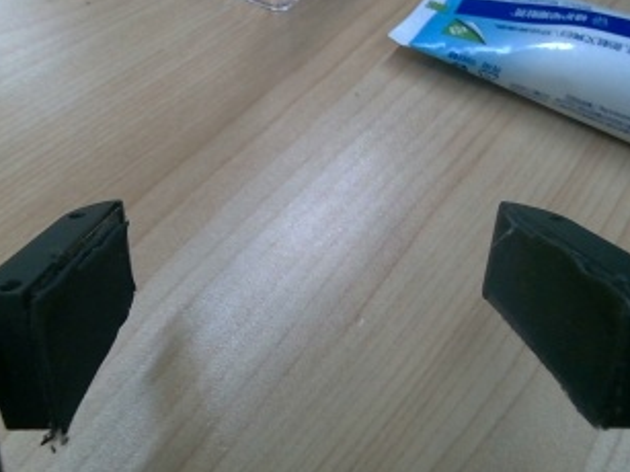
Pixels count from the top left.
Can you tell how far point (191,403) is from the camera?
roughly 11.6 cm
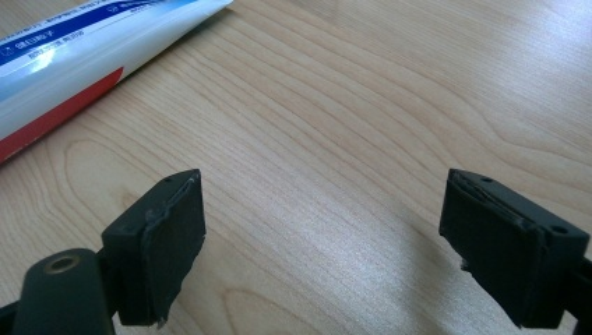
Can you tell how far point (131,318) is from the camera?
roughly 6.5 cm
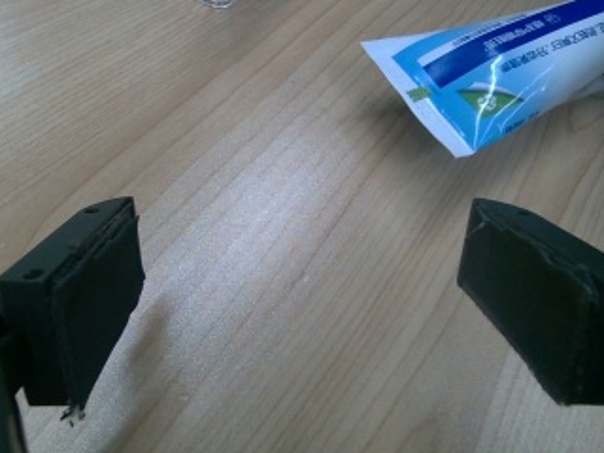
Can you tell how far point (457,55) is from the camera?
roughly 15.0 cm
